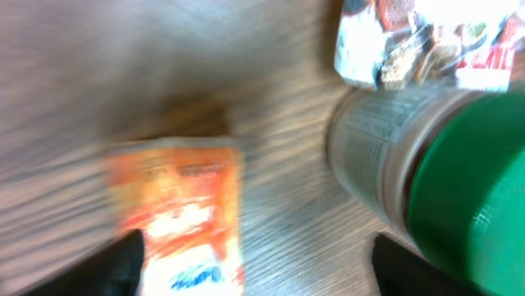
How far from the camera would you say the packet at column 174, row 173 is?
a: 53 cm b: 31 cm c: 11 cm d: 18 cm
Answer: c
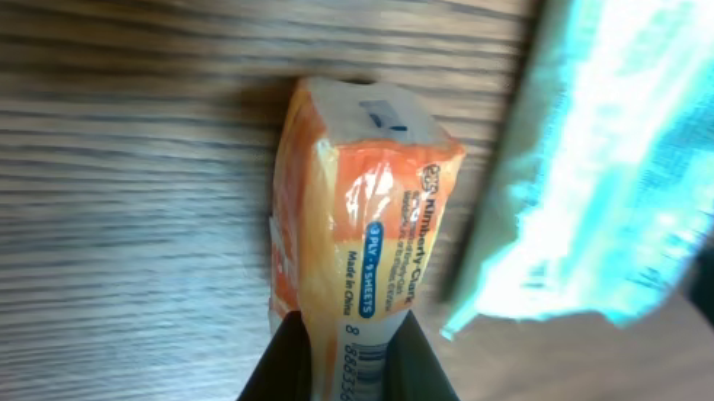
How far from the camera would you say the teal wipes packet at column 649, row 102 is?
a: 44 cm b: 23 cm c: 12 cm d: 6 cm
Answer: c
